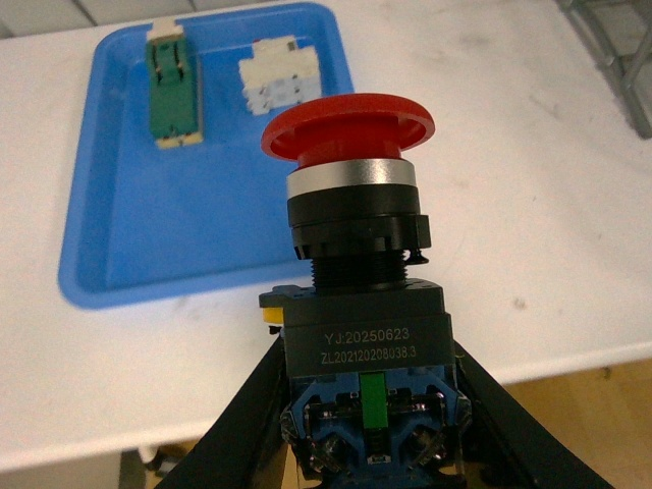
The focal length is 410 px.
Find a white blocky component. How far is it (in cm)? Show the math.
Pixel: (272, 78)
Edge pixels: (242, 80), (319, 68)
Size in the image = √((319 − 242)² + (80 − 68)²) = 78 px
Real size ≈ 7.3 cm
Depth = focal length × real size ÷ size in the image = 410 × 7.3 ÷ 78 = 38.4 cm
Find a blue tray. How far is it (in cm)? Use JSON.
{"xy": [133, 245], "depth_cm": 34.7}
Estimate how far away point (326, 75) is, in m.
0.41
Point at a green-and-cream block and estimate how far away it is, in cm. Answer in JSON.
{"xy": [172, 92], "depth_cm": 38.2}
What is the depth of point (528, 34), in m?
0.45
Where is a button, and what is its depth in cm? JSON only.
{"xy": [350, 255], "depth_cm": 7.8}
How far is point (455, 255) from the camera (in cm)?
33.9
